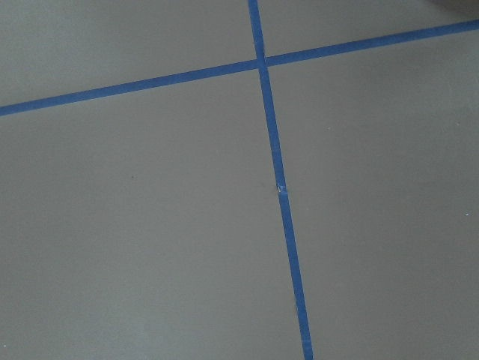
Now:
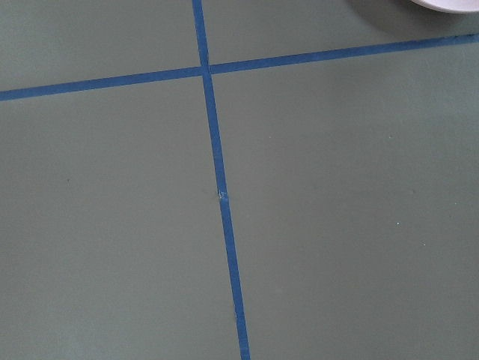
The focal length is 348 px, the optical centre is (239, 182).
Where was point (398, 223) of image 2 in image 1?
[467, 214]
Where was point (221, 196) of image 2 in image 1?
[280, 190]
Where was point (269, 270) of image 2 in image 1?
[331, 263]
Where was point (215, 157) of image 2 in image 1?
[273, 151]
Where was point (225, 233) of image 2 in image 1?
[285, 227]
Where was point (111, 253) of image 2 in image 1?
[174, 247]
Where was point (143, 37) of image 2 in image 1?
[198, 33]
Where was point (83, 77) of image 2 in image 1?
[142, 76]
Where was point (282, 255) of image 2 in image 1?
[343, 248]
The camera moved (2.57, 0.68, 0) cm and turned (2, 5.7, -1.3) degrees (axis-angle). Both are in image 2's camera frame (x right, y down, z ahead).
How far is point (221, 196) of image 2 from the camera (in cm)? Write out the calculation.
Match in image 1: (280, 190)
Lens distortion: small
Corrected for the turn = (280, 190) rotated by (-2, -5.7, 1.3) degrees = (245, 203)
Disparity in x = 245 - 221 = 24 px
Pixels from centre = 245 - 239 = 6 px
Depth = (focal length * move right - pixels from centre * move ahead) / disparity = (348 * 2.57 - 6 * 0) / 24 = (894.36 - 0) / 24 = 894.36 / 24 = 37.3 cm
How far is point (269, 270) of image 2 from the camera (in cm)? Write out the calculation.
Match in image 1: (331, 263)
Lens distortion: small
Corrected for the turn = (331, 263) rotated by (-2, -5.7, 1.3) degrees = (293, 276)
Disparity in x = 293 - 269 = 24 px
Pixels from centre = 293 - 239 = 54 px
Depth = (focal length * move right - pixels from centre * move ahead) / disparity = (348 * 2.57 - 54 * 0) / 24 = (894.36 - 0) / 24 = 894.36 / 24 = 37.3 cm
